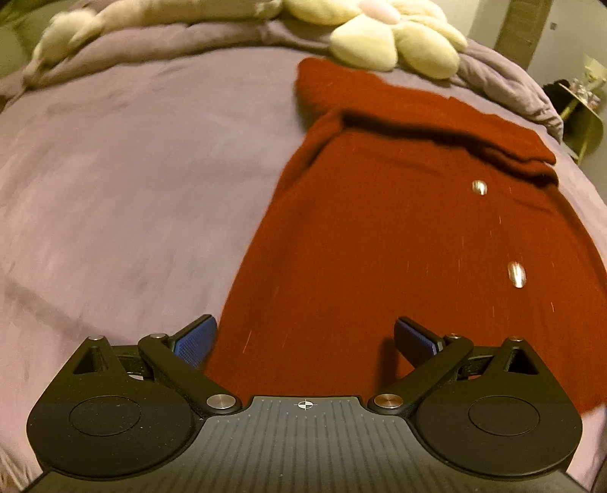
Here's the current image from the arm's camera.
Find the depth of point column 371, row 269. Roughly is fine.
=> 19 cm.
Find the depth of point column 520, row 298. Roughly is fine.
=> 18 cm.
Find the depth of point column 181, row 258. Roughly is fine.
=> 18 cm.
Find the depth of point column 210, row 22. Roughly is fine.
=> 47 cm.
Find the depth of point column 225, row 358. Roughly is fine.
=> 14 cm.
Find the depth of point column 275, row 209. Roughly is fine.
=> 20 cm.
